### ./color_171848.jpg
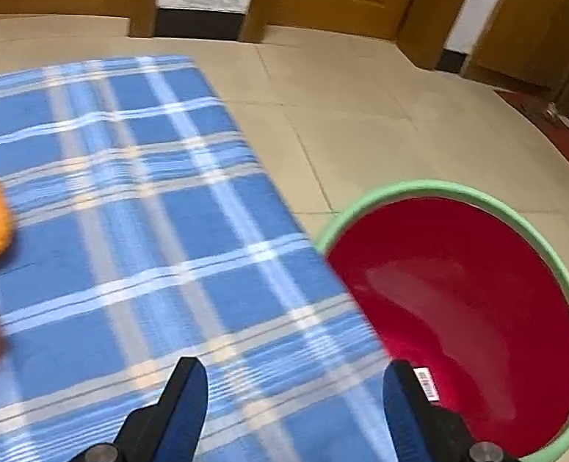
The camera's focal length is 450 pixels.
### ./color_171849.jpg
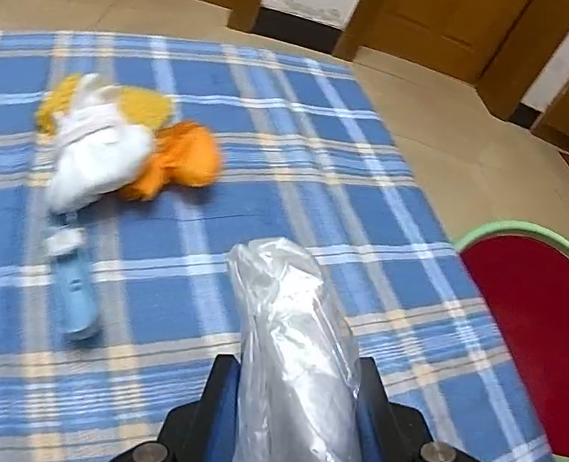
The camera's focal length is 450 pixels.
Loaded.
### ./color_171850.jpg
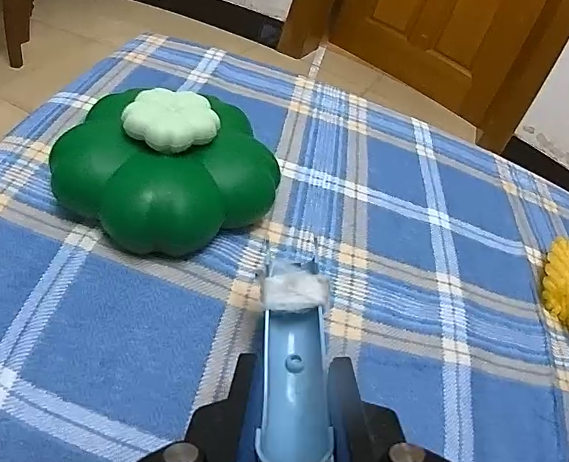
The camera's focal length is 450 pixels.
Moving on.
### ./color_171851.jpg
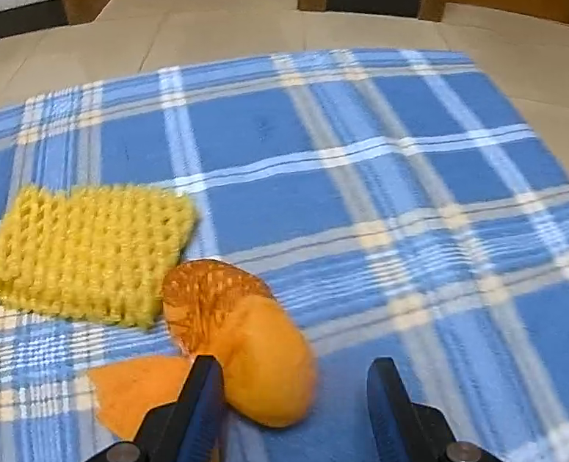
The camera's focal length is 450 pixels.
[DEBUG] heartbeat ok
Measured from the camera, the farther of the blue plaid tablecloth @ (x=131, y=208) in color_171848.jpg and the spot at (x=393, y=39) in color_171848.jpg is the spot at (x=393, y=39) in color_171848.jpg.
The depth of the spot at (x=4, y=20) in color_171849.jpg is 129 cm.
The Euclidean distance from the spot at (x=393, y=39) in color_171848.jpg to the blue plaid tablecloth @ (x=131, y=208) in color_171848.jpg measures 226 cm.
